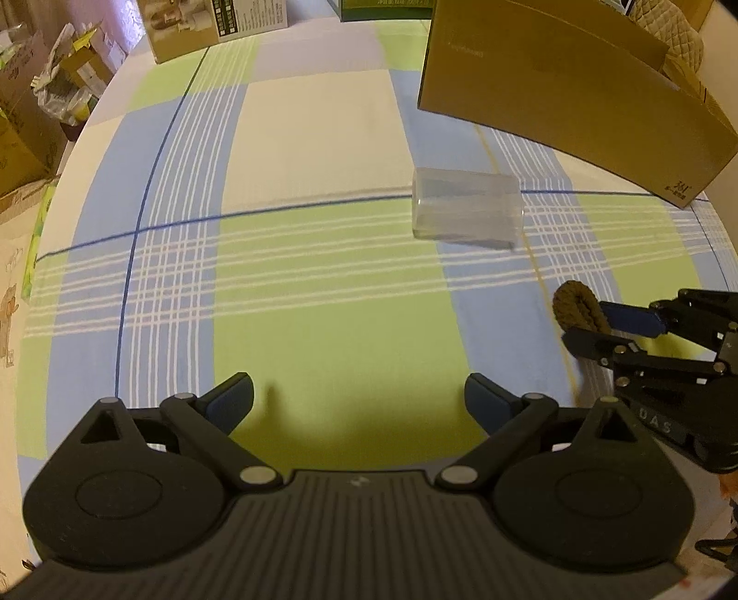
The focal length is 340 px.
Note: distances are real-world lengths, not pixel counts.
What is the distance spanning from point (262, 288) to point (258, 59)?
0.288 m

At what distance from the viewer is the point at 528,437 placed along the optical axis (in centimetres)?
7.3

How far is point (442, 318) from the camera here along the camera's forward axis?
0.205 meters

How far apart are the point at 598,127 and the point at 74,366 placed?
46.9 cm

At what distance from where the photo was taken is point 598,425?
0.069m

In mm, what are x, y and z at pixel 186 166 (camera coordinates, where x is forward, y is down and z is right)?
(248, -106, -145)

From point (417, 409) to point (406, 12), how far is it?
0.491 meters

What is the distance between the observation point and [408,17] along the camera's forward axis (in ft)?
1.207

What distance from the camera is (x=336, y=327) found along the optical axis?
0.201 meters

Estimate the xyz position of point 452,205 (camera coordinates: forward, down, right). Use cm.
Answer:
(21.2, -5.7, 5.9)

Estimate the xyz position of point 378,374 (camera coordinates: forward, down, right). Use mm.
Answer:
(190, 45, 10)

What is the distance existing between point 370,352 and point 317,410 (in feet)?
0.146

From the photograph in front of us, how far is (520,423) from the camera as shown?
8.1 cm

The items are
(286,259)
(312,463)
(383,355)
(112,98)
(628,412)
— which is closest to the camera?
(628,412)

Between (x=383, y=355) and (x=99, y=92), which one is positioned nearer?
(x=383, y=355)

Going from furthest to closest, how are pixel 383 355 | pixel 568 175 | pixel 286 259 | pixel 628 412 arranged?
pixel 568 175 > pixel 286 259 > pixel 383 355 > pixel 628 412

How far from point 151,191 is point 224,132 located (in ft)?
0.272

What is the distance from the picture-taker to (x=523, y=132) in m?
0.268

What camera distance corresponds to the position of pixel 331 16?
366mm

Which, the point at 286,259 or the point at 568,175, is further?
the point at 568,175

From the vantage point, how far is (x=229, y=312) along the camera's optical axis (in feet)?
0.663

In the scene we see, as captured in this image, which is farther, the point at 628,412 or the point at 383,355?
the point at 383,355

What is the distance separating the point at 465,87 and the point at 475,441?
0.268 m
